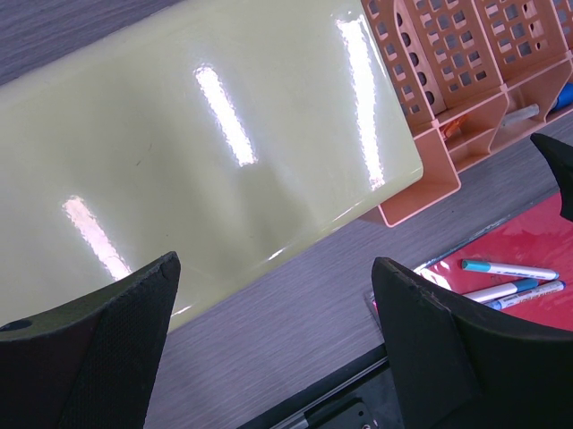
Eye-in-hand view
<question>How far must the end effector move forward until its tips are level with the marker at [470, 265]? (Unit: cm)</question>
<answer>13.7 cm</answer>
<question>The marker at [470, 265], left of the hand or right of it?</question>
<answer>Right</answer>
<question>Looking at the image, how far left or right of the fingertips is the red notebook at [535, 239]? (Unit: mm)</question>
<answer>320 mm to the right</answer>
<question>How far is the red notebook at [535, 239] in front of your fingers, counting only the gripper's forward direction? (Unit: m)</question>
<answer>0.176 m</answer>
